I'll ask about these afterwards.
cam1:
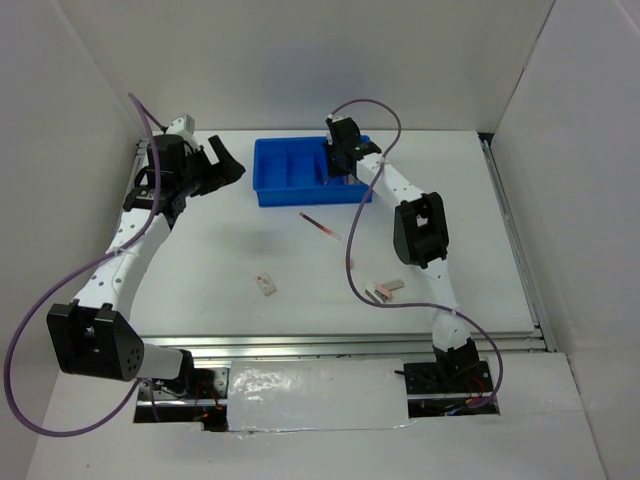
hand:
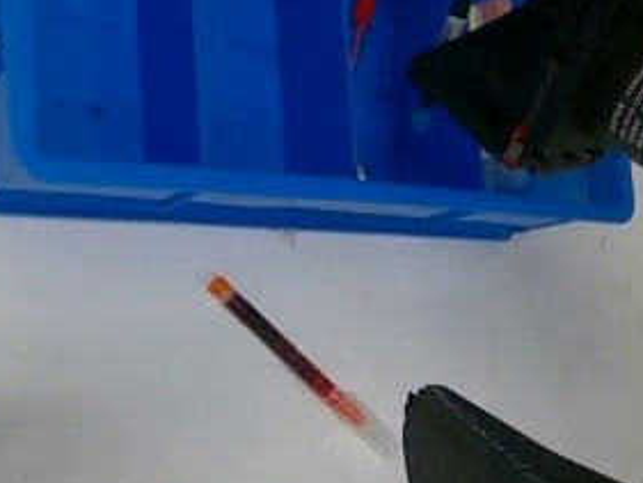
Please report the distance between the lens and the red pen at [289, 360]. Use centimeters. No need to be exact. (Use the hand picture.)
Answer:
I'd estimate 46 centimeters.
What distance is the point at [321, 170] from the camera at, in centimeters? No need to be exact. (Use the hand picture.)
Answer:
45 centimeters from the camera.
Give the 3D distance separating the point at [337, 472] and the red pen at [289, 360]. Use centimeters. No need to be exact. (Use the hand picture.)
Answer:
About 7 centimeters apart.
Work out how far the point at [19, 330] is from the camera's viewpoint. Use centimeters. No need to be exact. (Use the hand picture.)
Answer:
Maybe 38 centimeters.
